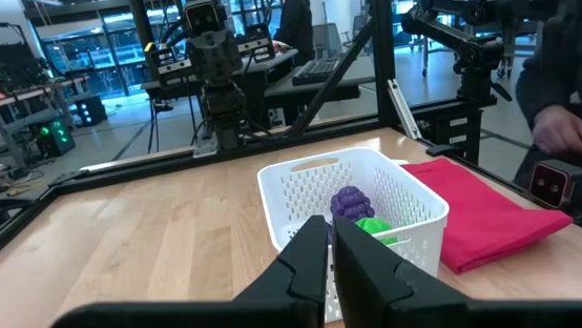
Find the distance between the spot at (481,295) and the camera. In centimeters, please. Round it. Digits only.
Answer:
29
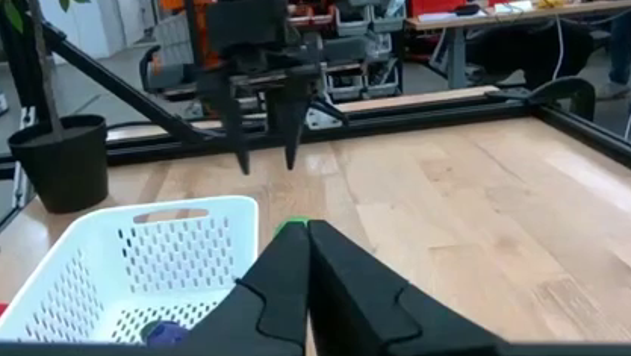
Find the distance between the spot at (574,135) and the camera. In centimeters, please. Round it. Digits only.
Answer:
64
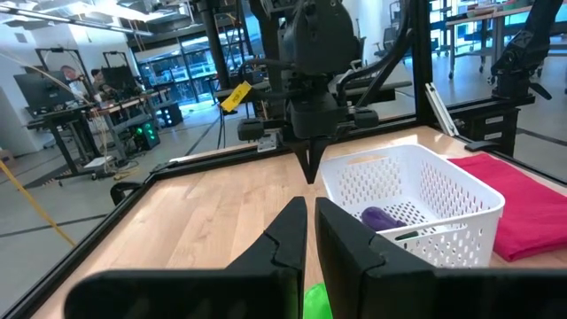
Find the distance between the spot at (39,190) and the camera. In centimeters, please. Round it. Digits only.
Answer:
387
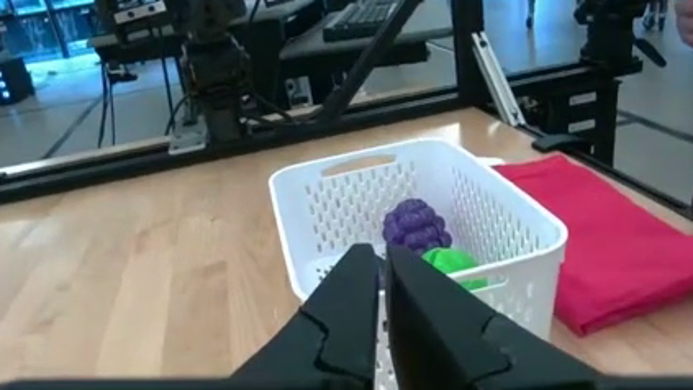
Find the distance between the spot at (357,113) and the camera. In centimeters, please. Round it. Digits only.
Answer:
76
